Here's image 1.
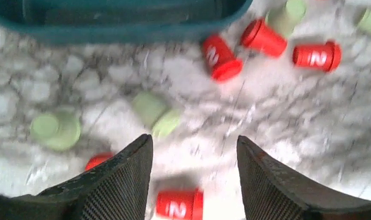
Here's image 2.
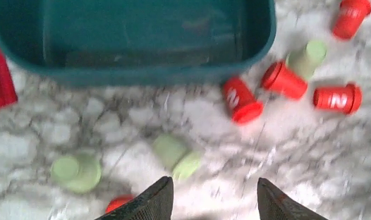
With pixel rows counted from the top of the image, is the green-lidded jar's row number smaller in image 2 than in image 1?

No.

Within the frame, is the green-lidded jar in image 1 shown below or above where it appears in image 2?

Above.

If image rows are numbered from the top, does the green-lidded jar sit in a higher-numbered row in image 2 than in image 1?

Yes.

